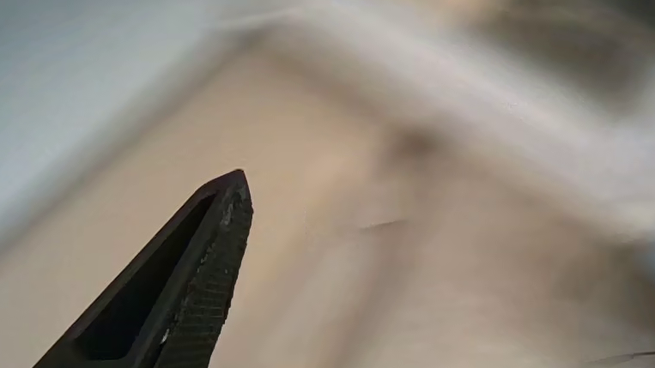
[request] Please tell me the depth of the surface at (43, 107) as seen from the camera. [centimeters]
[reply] 41.0 cm.
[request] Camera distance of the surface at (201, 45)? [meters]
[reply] 0.477 m.
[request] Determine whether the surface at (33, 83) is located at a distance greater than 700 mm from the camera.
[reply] No.
